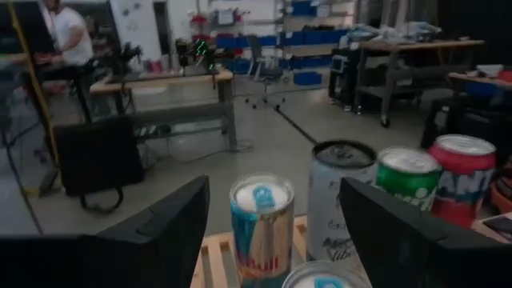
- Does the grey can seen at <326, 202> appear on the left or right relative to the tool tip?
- Relative to my fingers, the grey can seen at <326, 202> is on my right.
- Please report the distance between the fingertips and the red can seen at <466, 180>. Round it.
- The red can seen at <466, 180> sits 29 cm from the gripper's fingertips.
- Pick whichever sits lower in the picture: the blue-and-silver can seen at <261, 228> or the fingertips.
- The blue-and-silver can seen at <261, 228> is lower in the picture.
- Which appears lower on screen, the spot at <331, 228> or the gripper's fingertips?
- The spot at <331, 228> is lower in the photo.
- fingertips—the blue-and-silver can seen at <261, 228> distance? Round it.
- The gap between the jaw tips and the blue-and-silver can seen at <261, 228> is about 9 cm.
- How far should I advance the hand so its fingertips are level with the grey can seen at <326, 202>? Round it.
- Along where the gripper points, the separation between its tips and the grey can seen at <326, 202> is 9 cm.
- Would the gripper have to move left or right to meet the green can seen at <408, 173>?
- To grasp the green can seen at <408, 173>, the jaws have to slide right.
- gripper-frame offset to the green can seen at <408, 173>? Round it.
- Using the gripper's own axes, the move from the fingertips to the green can seen at <408, 173> is 14 cm right, 6 cm down and 13 cm forward.
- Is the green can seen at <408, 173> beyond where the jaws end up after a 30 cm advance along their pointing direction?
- no
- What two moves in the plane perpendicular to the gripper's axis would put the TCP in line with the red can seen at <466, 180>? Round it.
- The sideways and vertical offset from the gripper's axis to the red can seen at <466, 180> is 22 cm right and 8 cm down.
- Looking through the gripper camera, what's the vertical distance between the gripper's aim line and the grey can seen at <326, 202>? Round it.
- Looking through the wrist camera, the vertical separation between the gripper's forward line and the grey can seen at <326, 202> is 6 cm down.
